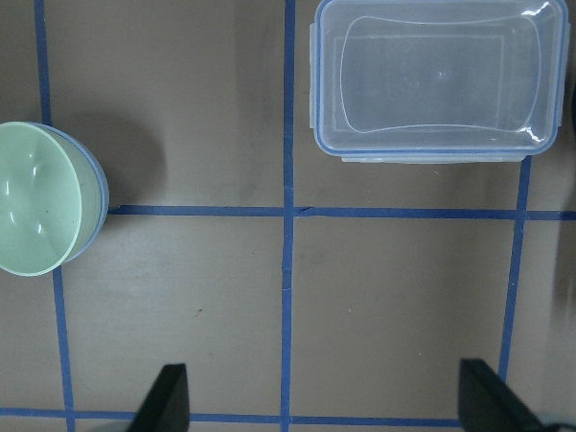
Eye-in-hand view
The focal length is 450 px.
(1) Quick one: depth of point (422, 276) (inches)? A rough figure will do. Leave out the unit.
Solution: 18
(2) Checking: how far is the green bowl at (27, 196) from my camera right now (inches)? A rough figure will do. Leave out the unit.
Solution: 17
(3) Estimate depth: point (163, 201). I need it in inches. A rough figure will do. Leave out the unit.
Solution: 18
(4) I need the actual distance from point (569, 46) to the green bowl at (27, 196), not the on-screen one. I need it in inches. A rough figure will do. Leave out the unit.
Solution: 22
(5) Please give distance of point (572, 345) from point (263, 127). I need it in inches. A rough figure will do. Leave out the unit.
Solution: 16
(6) Are the camera and point (569, 46) separated by more than 30 in?
Solution: no
(7) I want to know how far point (163, 201) is from point (234, 392). I need it in inches. A rough figure will do. Leave out the unit.
Solution: 9
